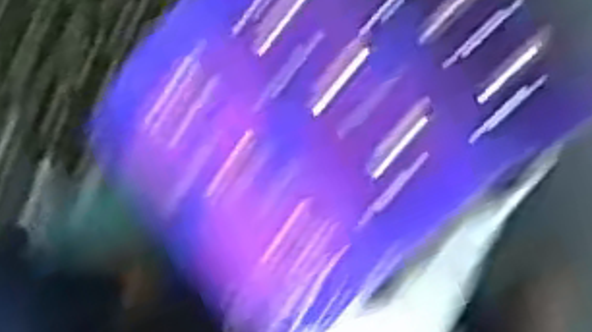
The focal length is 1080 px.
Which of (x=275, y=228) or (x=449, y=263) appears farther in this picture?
(x=449, y=263)

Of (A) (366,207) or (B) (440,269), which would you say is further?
(B) (440,269)

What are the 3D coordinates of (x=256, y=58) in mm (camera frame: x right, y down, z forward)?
(-15, -42, 425)

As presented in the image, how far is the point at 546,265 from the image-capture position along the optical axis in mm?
1458

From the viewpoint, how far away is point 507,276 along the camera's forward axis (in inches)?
56.66

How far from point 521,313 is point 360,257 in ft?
3.46

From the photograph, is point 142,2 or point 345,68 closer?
point 345,68

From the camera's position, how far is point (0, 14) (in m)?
1.18

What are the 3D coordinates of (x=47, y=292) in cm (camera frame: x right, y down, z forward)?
(-18.8, 9.6, 86.4)

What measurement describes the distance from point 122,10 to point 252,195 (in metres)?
0.82

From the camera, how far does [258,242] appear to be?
1.329 feet

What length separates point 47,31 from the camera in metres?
1.18

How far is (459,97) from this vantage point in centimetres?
41.4

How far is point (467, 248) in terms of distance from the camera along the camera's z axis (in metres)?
0.45

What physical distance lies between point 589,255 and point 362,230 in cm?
119.3

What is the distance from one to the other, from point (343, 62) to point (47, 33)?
0.82 m

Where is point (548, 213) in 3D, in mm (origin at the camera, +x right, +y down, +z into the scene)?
(359, 69, 1512)

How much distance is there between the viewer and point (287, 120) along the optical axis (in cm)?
40.9

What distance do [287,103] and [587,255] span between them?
3.898 ft

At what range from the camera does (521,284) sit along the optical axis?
144.2 cm

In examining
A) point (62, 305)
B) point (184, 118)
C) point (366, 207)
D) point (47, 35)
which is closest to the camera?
point (366, 207)

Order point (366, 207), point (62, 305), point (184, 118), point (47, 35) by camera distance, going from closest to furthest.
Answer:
point (366, 207) → point (184, 118) → point (62, 305) → point (47, 35)

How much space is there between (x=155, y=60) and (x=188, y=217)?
0.230 feet
